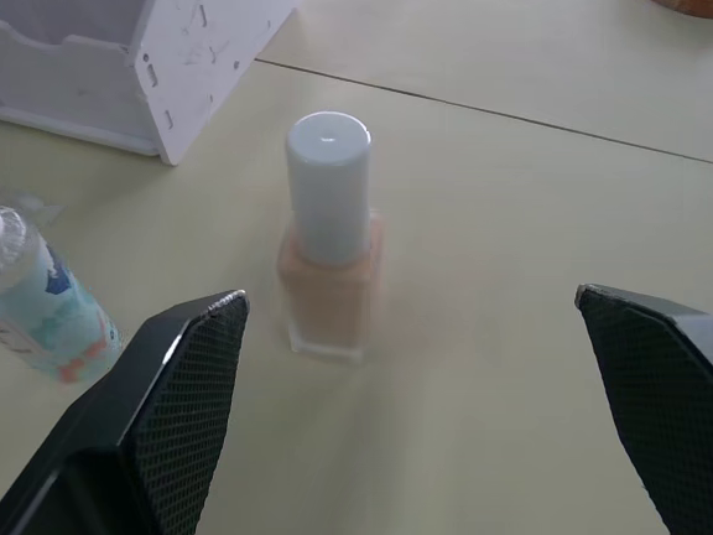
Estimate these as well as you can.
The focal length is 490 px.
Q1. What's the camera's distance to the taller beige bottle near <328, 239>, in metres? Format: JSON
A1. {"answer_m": 0.154}

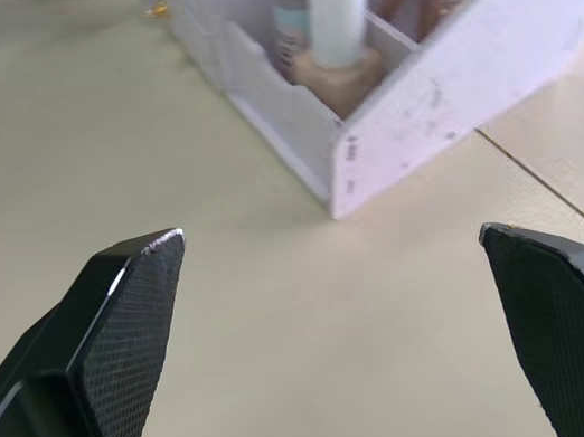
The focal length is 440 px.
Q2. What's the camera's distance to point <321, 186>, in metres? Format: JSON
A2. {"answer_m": 0.249}

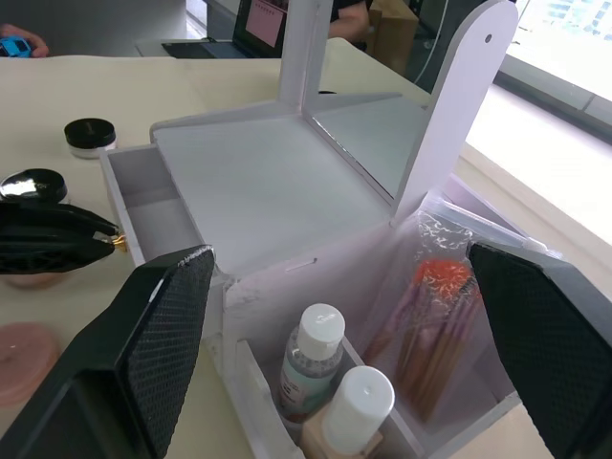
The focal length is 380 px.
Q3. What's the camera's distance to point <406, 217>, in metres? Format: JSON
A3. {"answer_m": 0.253}

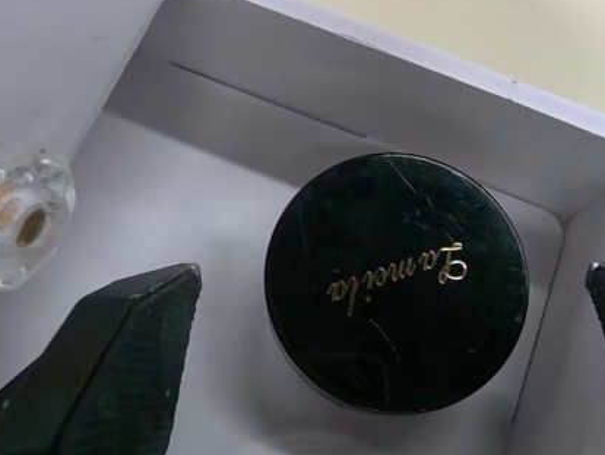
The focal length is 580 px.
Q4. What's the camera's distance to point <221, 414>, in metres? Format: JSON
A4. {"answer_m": 0.122}

